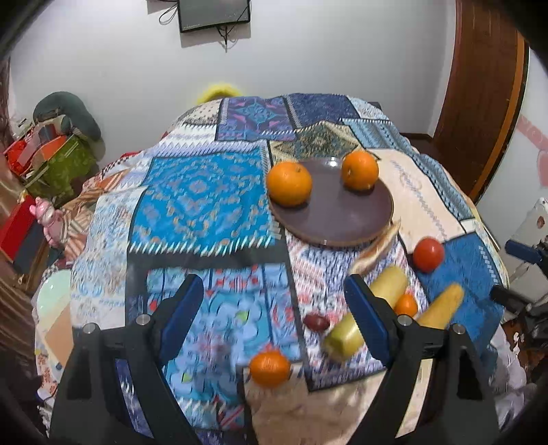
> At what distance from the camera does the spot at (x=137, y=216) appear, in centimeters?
about 26.4 centimeters
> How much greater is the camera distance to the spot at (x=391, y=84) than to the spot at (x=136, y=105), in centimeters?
about 27.9 centimeters
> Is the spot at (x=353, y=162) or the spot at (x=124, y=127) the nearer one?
the spot at (x=353, y=162)
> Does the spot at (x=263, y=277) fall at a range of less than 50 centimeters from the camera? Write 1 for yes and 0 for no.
1
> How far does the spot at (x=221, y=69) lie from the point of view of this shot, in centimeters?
about 100.1 centimeters
